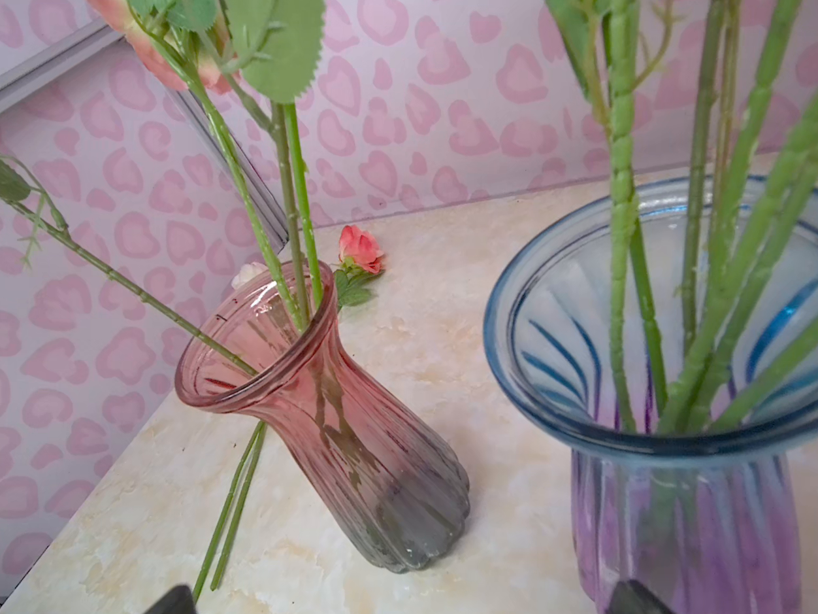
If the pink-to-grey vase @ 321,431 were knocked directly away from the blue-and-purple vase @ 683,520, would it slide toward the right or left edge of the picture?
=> Left.
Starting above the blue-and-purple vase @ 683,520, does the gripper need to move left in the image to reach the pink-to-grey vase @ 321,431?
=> Yes.
